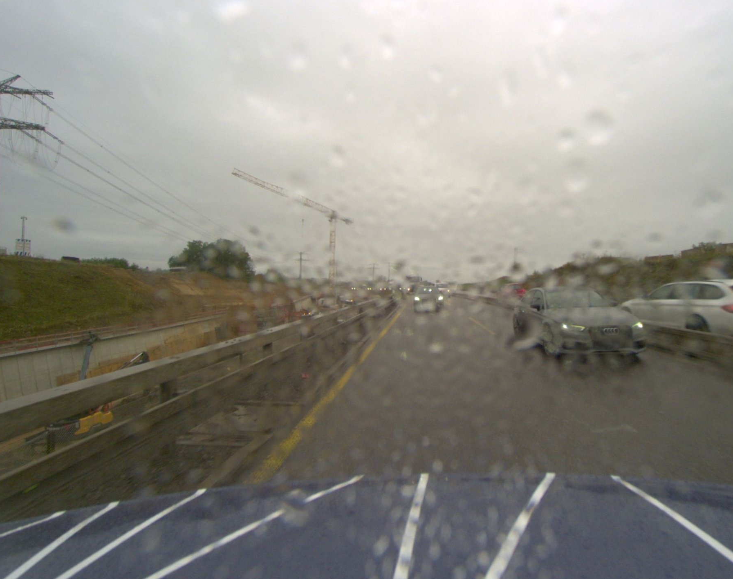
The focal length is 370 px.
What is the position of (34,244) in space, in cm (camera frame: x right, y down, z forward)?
(-5008, -709, 6725)

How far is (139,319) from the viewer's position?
60642mm

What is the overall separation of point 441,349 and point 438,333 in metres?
3.04

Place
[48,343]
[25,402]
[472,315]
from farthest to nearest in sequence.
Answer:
[48,343], [25,402], [472,315]

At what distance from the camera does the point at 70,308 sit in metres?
53.9

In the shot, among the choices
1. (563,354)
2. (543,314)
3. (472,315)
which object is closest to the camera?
(563,354)

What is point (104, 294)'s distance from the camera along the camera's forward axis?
202 ft

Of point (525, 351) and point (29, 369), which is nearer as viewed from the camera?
point (525, 351)

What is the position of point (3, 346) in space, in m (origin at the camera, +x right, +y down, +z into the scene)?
(-34.28, 5.49, 42.64)

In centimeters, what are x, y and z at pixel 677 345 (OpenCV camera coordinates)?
(640, 115, 666)

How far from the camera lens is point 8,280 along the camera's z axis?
52421 millimetres

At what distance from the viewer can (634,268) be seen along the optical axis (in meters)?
31.9

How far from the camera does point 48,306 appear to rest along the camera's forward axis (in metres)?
51.8

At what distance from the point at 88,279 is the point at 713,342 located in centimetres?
7320

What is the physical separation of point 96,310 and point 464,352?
2389 inches

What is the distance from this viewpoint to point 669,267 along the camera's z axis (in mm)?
27189

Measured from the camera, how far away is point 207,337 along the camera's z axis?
232ft

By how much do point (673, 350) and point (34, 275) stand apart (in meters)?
69.6

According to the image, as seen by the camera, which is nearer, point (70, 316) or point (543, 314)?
point (543, 314)

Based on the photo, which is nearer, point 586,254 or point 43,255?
point 586,254

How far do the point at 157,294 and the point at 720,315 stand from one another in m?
77.5

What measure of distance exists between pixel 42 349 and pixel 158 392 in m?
49.4

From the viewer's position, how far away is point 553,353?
22.9 ft
